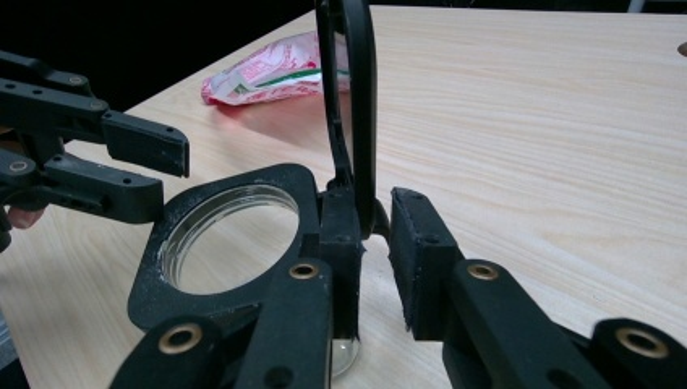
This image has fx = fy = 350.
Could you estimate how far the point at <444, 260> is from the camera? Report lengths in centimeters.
approx. 7.4 centimeters
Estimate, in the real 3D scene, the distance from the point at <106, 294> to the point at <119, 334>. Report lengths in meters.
approx. 0.040 meters
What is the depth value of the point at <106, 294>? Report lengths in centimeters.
approx. 23.9 centimeters
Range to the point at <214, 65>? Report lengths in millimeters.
approx. 525 millimeters
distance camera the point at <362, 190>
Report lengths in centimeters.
approx. 9.1 centimeters
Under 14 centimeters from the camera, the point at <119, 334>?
no
